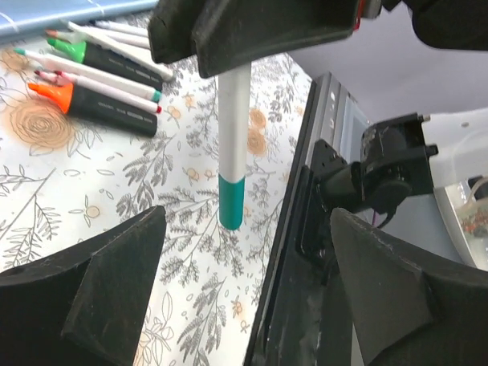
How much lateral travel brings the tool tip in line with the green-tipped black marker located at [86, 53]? The lateral move that lines the hand up with the green-tipped black marker located at [86, 53] is 139 mm left.
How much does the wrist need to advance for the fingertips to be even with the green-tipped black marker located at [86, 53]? The axial distance from the jaws to the green-tipped black marker located at [86, 53] is 166 mm.
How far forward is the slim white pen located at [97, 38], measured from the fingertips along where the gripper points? Along the tool axis, the slim white pen located at [97, 38] sits beyond the tool tip by 184 mm.
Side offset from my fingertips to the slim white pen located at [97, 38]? Seen from the wrist camera, the slim white pen located at [97, 38] is offset from the fingertips by 134 mm left.
